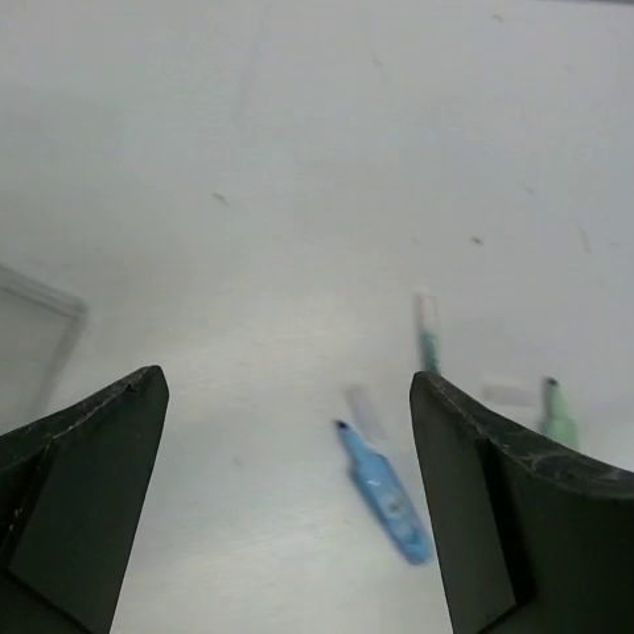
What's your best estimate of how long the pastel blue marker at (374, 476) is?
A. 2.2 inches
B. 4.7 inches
B. 4.7 inches

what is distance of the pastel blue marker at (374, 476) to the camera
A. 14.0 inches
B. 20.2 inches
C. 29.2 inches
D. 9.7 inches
A. 14.0 inches

